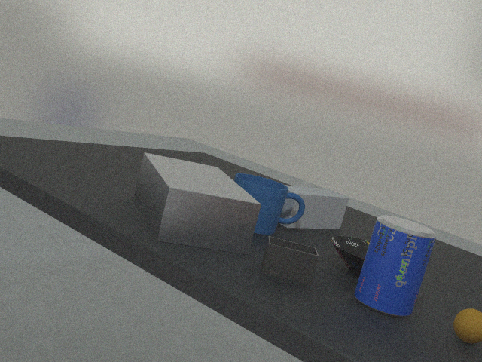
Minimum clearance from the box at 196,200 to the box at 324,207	11.3 cm
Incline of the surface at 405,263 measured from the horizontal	90°
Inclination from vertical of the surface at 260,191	1°
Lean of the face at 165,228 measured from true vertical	0°
